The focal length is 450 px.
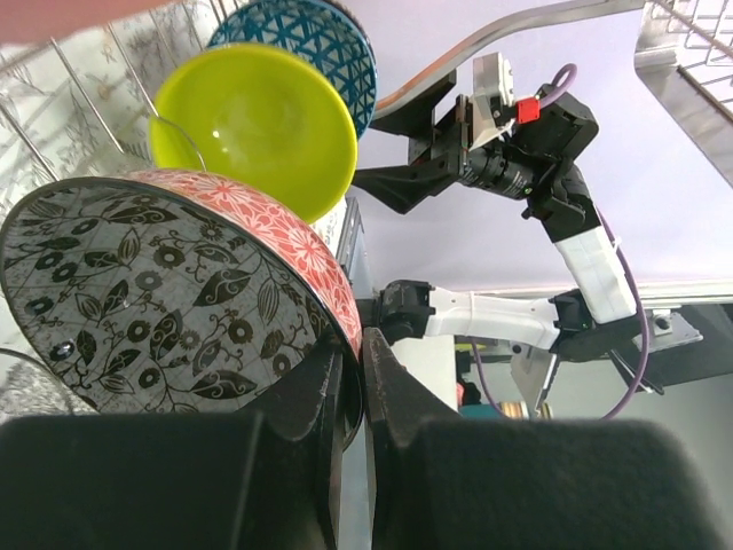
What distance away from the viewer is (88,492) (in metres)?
0.030

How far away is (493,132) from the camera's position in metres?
0.410

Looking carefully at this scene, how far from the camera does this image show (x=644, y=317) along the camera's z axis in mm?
595

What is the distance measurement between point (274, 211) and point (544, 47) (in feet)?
2.346

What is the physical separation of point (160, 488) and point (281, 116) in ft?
0.862

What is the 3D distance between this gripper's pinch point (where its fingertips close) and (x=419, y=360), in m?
1.197

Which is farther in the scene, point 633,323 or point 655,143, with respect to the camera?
point 655,143

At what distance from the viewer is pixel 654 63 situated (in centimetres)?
33.0

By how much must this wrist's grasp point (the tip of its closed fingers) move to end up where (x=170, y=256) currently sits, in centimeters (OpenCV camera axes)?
(-6.3, -2.6, 0.5)

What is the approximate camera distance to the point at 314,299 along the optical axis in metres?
0.108

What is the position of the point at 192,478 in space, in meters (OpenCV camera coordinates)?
(-0.012, 0.014, 0.031)

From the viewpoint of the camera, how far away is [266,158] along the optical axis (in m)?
0.282

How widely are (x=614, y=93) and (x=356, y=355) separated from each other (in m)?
0.774

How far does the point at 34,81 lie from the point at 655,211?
0.948m

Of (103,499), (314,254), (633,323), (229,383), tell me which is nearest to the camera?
(103,499)

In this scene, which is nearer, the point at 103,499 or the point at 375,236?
the point at 103,499

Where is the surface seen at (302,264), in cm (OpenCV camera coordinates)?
(-1.3, -0.4, 11.0)

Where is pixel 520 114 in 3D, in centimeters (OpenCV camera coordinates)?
(14.3, -14.5, 39.2)

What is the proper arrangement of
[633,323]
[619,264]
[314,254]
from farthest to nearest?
[633,323], [619,264], [314,254]

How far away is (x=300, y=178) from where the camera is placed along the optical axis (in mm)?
279

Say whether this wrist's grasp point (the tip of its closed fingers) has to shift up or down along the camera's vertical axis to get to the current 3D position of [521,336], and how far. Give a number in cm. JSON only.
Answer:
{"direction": "down", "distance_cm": 6.7}

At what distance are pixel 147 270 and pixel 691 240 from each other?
3.352 feet

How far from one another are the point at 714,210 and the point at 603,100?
331 mm

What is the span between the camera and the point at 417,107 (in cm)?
47.1

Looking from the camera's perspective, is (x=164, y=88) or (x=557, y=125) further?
(x=557, y=125)

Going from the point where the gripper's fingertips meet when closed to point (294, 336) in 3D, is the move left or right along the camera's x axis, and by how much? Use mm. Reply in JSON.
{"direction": "left", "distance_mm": 21}

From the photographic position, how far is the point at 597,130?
44.8 cm
